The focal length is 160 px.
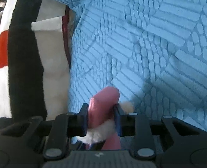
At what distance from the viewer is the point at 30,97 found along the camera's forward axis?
1.001ft

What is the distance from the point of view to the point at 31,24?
12.21 inches

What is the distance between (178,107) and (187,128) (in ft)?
0.284

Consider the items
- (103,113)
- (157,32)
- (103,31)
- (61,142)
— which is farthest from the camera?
(103,31)

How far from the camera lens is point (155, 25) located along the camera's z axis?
7.38 inches

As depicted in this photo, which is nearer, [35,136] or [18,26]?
[35,136]

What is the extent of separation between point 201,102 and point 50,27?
317mm

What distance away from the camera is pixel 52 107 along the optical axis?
334 millimetres

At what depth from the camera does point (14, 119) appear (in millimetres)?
281

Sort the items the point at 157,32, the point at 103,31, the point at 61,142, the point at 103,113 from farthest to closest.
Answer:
the point at 103,31, the point at 157,32, the point at 103,113, the point at 61,142

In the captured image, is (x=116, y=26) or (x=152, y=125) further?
(x=116, y=26)

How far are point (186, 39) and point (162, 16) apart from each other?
46mm

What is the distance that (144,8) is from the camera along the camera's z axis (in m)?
0.200

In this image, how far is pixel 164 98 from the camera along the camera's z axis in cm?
16.9

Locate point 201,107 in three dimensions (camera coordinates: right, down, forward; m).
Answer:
(0.098, 0.025, 0.134)

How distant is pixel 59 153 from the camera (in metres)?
0.059

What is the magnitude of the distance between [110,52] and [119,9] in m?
0.074

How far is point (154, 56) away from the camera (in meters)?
0.183

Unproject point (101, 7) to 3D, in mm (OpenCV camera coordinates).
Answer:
(-3, -146, 277)

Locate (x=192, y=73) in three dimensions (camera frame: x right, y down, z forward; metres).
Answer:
(0.092, -0.010, 0.145)

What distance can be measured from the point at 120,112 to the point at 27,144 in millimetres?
67

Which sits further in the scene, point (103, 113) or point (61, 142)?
point (103, 113)

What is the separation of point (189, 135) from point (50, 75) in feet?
1.023
